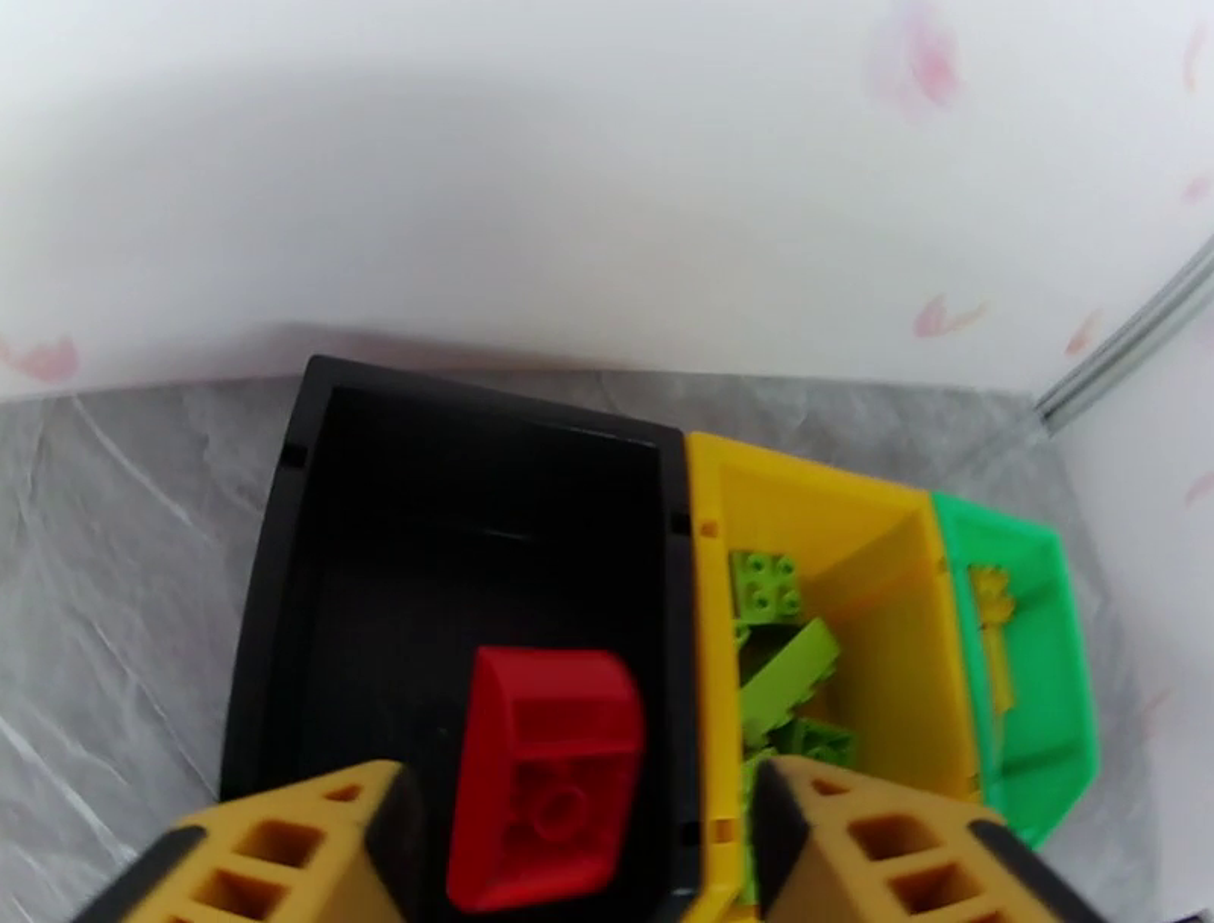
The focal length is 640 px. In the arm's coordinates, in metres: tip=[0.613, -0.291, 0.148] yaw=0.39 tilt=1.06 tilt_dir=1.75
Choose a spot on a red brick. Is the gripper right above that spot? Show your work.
Red brick: pixel (544, 774)
Where the gripper would land: (533, 797)
Gap right in the picture ≈ 0.002 m
Gap up in the picture ≈ 0.006 m
Picture right, in the arm's axes = (cos(yaw), sin(yaw)) = (cos(0.39), sin(0.39)) = (0.925, 0.380)
Picture up, in the arm's axes = (-sin(yaw), cos(yaw)) = (-0.380, 0.925)
Move = gap right · picture right + gap up · picture up = 0.002 · (0.925, 0.380) + 0.006 · (-0.380, 0.925) = (0.000, 0.006) m
Target = tip + move = (0.613, -0.291) + (0.000, 0.006) = (0.613, -0.285) m
Length of the move = √(0.000² + 0.006²) = 0.006 m
Lined up (within 0.02 m)? 0.006 < 0.02, so yes
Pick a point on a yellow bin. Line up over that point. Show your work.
Yellow bin: pixel (850, 516)
Where the gripper would land: (533, 797)
Gap right in the picture ≈ 0.135 m
Gap up in the picture ≈ 0.105 m
Picture right, in the arm's axes = (cos(yaw), sin(yaw)) = (cos(0.39), sin(0.39)) = (0.925, 0.380)
Picture up, in the arm's axes = (-sin(yaw), cos(yaw)) = (-0.380, 0.925)
Move = gap right · picture right + gap up · picture up = 0.135 · (0.925, 0.380) + 0.105 · (-0.380, 0.925) = (0.085, 0.148) m
Target = tip + move = (0.613, -0.291) + (0.085, 0.148) = (0.698, -0.143) m
Length of the move = √(0.085² + 0.148²) = 0.171 m
Lined up already (within 0.02 m)? 0.171 ≥ 0.02, so no
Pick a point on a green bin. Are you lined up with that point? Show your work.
Green bin: pixel (1046, 636)
Where the gripper would land: (533, 797)
Gap right in the picture ≈ 0.283 m
Gap up in the picture ≈ 0.057 m
Picture right, in the arm's axes = (cos(yaw), sin(yaw)) = (cos(0.39), sin(0.39)) = (0.925, 0.380)
Picture up, in the arm's axes = (-sin(yaw), cos(yaw)) = (-0.380, 0.925)
Move = gap right · picture right + gap up · picture up = 0.283 · (0.925, 0.380) + 0.057 · (-0.380, 0.925) = (0.240, 0.160) m
Target = tip + move = (0.613, -0.291) + (0.240, 0.160) = (0.853, -0.131) m
Length of the move = √(0.240² + 0.160²) = 0.288 m
Lined up (within 0.02 m)? 0.288 ≥ 0.02, so no
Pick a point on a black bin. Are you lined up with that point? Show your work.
Black bin: pixel (305, 456)
Where the gripper would land: (533, 797)
Gap right in the picture ≈ -0.062 m
Gap up in the picture ≈ 0.081 m
Picture right, in the arm's axes = (cos(yaw), sin(yaw)) = (cos(0.39), sin(0.39)) = (0.925, 0.380)
Picture up, in the arm's axes = (-sin(yaw), cos(yaw)) = (-0.380, 0.925)
Move = gap right · picture right + gap up · picture up = -0.062 · (0.925, 0.380) + 0.081 · (-0.380, 0.925) = (-0.088, 0.051) m
Target = tip + move = (0.613, -0.291) + (-0.088, 0.051) = (0.525, -0.240) m
Length of the move = √((-0.088)² + 0.051²) = 0.102 m
Lined up (within 0.02 m)? 0.102 ≥ 0.02, so no
